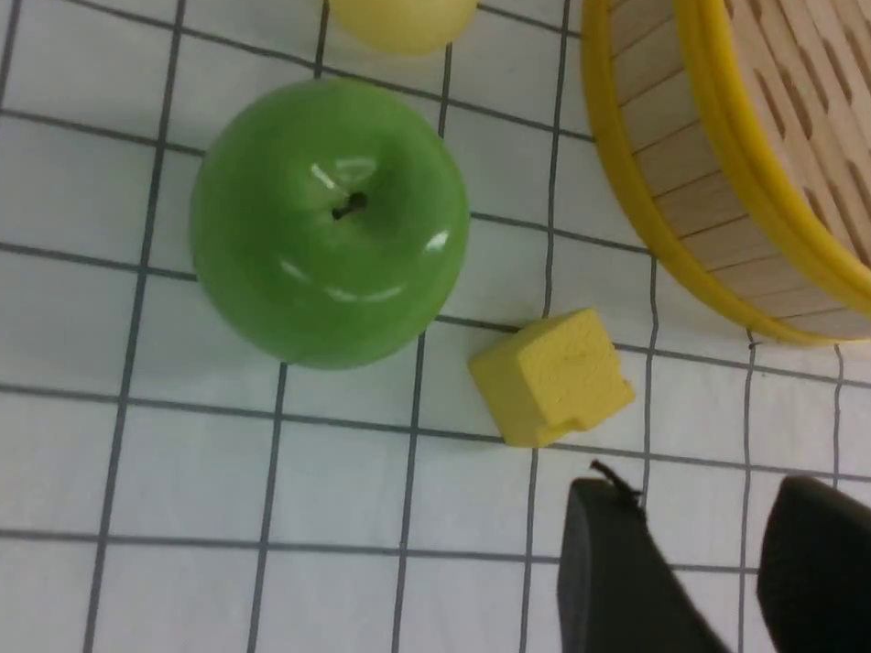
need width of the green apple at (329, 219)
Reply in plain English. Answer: I'd put it at 7.8 cm.
